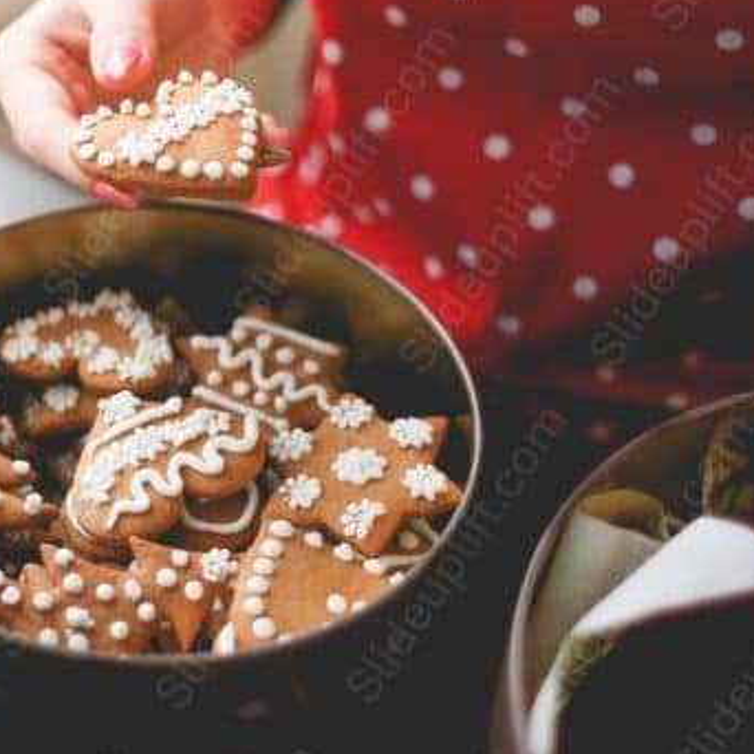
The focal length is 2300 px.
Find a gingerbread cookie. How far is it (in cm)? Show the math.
Position in the image: (157, 468)
Opposite edges: (65, 514), (256, 419)
Size in the image = √((256 − 65)² + (514 − 419)²) = 213 px
Real size ≈ 6.8 cm
Depth = focal length × real size ÷ size in the image = 2300 × 6.8 ÷ 213 = 73.4 cm
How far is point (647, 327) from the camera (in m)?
0.91
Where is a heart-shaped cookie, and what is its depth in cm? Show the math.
Position in the image: (177, 142)
Opposite edges: (71, 144), (283, 153)
Size in the image = √((283 − 71)² + (153 − 144)²) = 212 px
Real size ≈ 7.0 cm
Depth = focal length × real size ÷ size in the image = 2300 × 7.0 ÷ 212 = 75.9 cm
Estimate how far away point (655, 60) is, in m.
0.84
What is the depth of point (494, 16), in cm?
86.2
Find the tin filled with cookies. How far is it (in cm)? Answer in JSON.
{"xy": [139, 516], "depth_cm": 72.0}
